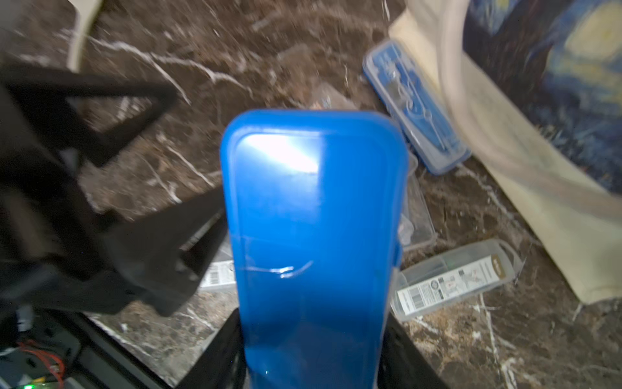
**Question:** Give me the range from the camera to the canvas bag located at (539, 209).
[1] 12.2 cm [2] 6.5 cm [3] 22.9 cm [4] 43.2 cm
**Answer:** 3

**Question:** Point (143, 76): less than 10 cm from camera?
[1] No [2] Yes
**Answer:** 1

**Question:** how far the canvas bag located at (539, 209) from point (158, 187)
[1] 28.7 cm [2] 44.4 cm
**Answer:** 2

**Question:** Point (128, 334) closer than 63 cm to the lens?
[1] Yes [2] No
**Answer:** 1

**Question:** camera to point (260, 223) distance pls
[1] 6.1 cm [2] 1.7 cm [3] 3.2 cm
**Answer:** 1

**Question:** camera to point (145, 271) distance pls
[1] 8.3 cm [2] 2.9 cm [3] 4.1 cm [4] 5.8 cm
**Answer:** 1

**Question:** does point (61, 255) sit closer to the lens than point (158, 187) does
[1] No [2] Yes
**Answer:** 2

